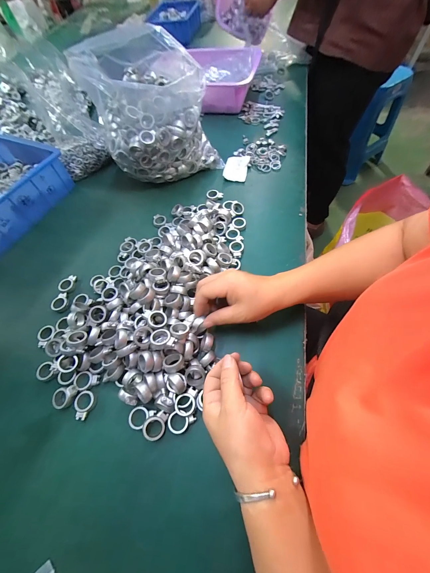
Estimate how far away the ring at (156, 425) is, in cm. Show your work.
Edge pixels: (155, 413), (155, 441)
Real span ≈ 3.5 cm
Apparent span = 441 − 413 = 28 px
Focal length ≈ 240 px
Distance = focal length × real span / apparent span = 240 × 3.5 / 28 = 30.0 cm
